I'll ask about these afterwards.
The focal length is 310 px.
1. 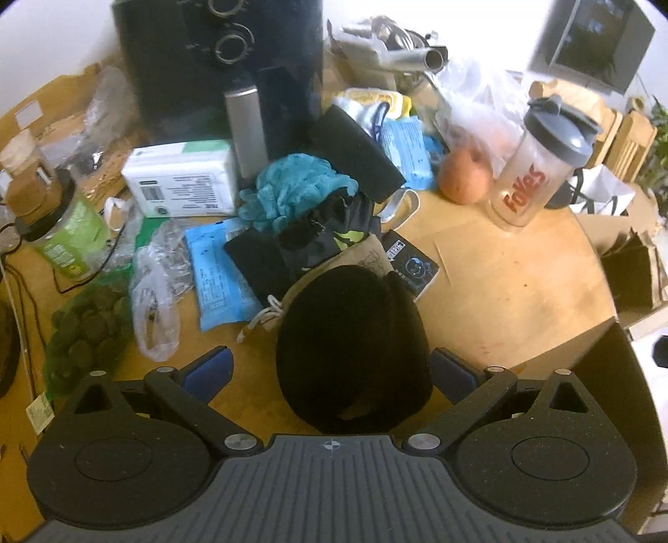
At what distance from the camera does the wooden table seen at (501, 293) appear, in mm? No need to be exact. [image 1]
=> 339
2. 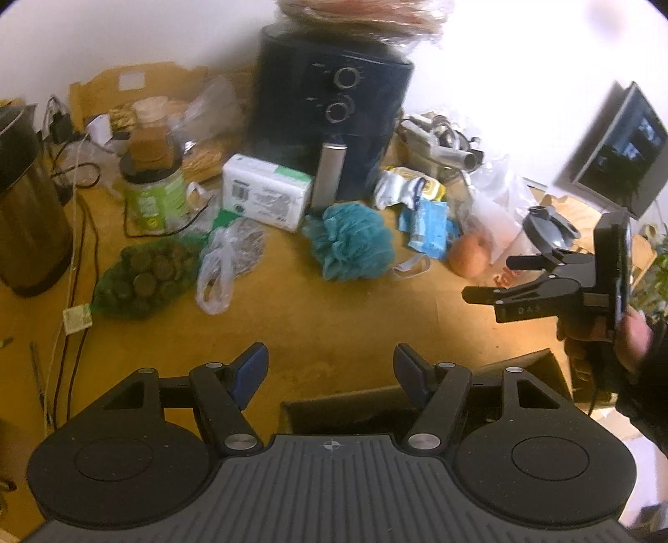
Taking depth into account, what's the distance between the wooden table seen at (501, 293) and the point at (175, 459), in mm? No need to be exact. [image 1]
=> 378
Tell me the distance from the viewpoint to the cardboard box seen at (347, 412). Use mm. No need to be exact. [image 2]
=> 203
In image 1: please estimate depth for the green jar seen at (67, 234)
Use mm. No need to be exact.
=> 254
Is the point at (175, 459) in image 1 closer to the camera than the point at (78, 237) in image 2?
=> yes
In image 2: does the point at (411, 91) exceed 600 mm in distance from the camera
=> yes
